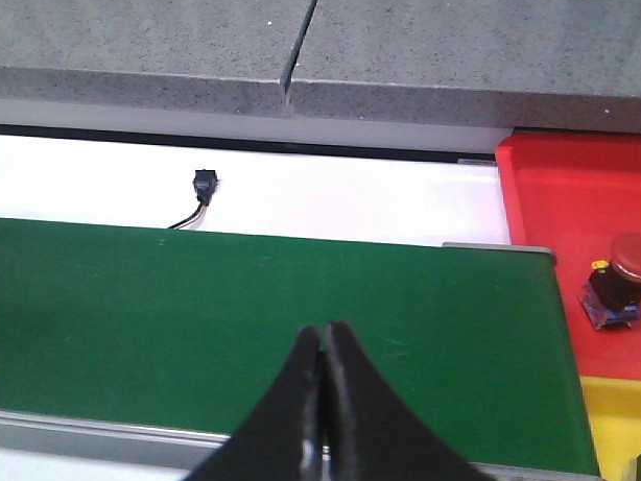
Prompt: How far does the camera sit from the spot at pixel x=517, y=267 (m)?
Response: About 0.360 meters

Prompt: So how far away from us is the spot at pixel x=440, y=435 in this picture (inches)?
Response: About 11.4 inches

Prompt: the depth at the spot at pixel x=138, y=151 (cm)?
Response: About 56.4 centimeters

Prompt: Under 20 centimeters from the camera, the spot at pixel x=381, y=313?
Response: No

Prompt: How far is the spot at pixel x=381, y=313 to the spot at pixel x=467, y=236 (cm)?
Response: About 16.9 centimeters

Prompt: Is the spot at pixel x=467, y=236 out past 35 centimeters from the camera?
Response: Yes

